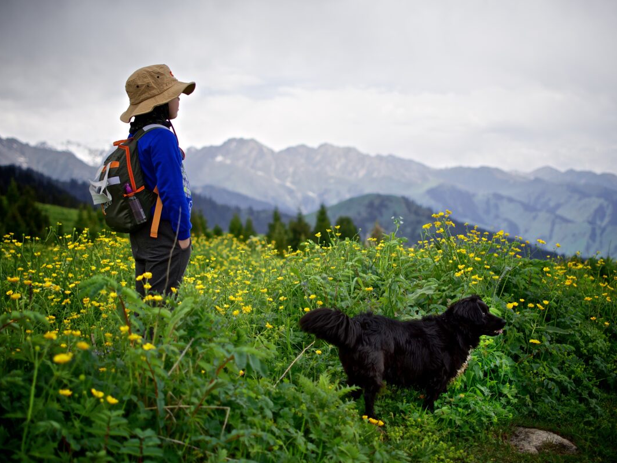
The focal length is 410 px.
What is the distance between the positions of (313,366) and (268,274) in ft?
7.48

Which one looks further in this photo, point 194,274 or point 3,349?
point 194,274

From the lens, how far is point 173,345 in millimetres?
3194

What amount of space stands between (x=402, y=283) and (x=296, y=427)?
10.4 feet

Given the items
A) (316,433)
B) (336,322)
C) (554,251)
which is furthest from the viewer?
(554,251)

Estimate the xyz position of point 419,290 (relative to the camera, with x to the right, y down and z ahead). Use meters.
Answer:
(1.64, 0.87, 6.14)

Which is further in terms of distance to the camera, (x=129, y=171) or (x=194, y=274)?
(x=194, y=274)

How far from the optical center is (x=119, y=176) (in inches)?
169

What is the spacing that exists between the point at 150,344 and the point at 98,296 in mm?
3633

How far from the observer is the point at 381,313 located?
590cm

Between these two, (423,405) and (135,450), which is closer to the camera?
(135,450)

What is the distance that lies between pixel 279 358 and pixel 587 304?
540 centimetres

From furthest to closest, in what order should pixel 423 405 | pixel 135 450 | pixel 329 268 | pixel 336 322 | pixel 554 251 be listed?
pixel 554 251
pixel 329 268
pixel 423 405
pixel 336 322
pixel 135 450

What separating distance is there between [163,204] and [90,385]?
1889mm

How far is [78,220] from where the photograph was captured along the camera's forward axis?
73.1m

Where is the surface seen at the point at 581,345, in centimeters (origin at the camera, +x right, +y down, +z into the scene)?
(398, 167, 605)

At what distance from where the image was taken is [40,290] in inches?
219

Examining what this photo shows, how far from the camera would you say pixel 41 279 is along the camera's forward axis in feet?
19.4

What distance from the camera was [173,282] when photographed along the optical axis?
14.9ft

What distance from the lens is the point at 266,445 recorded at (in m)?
3.25

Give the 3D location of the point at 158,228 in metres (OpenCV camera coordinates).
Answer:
(-1.61, -0.03, 4.45)

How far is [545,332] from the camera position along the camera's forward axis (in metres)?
6.16

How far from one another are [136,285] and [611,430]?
5.87 m
